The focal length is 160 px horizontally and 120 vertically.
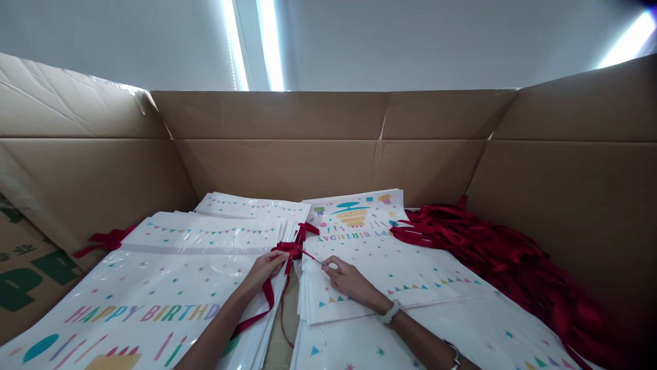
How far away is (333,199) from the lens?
655mm

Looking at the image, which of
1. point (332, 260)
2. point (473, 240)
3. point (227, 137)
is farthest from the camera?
point (227, 137)

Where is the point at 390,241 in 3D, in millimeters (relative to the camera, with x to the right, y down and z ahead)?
(208, 242, 526)

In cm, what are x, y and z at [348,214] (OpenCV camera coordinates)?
(9.2, 15.9, 67.5)

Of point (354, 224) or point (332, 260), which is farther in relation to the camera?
point (354, 224)

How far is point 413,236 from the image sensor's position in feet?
1.782

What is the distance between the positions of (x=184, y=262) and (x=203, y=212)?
0.223 m

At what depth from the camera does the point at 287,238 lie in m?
0.479

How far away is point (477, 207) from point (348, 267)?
594mm

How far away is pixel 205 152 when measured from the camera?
1.883 feet

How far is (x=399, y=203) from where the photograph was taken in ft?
2.159

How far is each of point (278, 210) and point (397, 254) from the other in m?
0.426

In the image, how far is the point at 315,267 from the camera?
40.4 centimetres

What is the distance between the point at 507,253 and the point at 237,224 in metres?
0.772

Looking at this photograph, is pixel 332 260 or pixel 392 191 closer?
pixel 332 260

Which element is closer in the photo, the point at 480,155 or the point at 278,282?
the point at 278,282

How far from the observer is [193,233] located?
19.33 inches

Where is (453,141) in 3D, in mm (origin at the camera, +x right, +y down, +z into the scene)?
(431, -202, 549)

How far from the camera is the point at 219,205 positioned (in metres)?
0.603

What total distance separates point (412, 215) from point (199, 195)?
86.9 cm

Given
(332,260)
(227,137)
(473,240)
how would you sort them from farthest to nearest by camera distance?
(227,137) > (473,240) > (332,260)

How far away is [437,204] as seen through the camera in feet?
2.212

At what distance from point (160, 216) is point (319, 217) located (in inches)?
20.20
